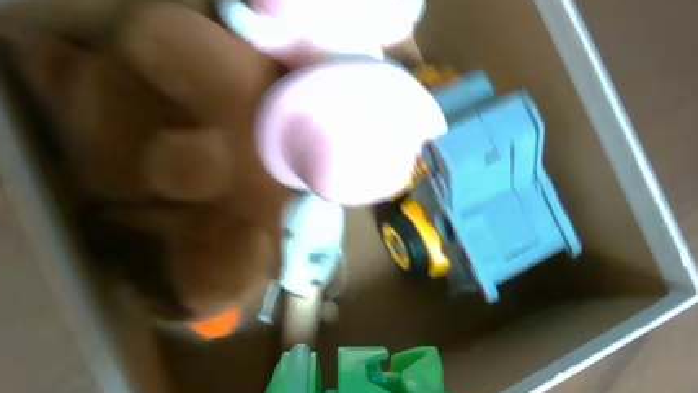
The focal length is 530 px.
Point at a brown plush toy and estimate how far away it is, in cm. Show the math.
Location: (147, 98)
Edge pixels: (127, 9), (242, 311)
Size in pixels = sqrt((242 - 127)**2 + (311 - 9)**2) = 323 px
True size ~ 10.9 cm
Depth = focal length * true size / size in pixels = 530 * 10.9 / 323 = 17.9 cm
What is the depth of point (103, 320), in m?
0.160
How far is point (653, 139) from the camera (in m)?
0.302
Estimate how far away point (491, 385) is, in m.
0.185
